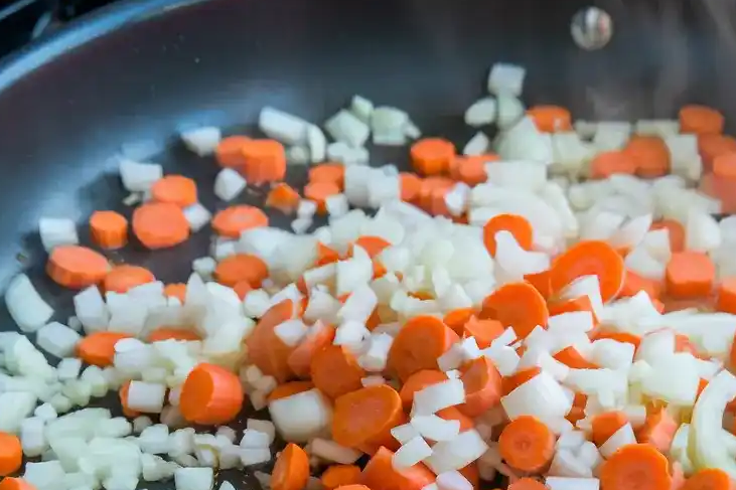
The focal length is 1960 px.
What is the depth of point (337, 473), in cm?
52.6
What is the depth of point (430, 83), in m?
0.650
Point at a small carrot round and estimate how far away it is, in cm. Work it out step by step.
Location: (590, 265)
Endpoints: (552, 264), (623, 270)
Apparent span = sqrt((623 - 552)^2 + (270 - 264)^2) = 71 px
Physical span ≈ 2.1 cm
Depth = focal length * physical span / apparent span = 1960 * 2.1 / 71 = 58.0 cm
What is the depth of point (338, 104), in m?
0.645
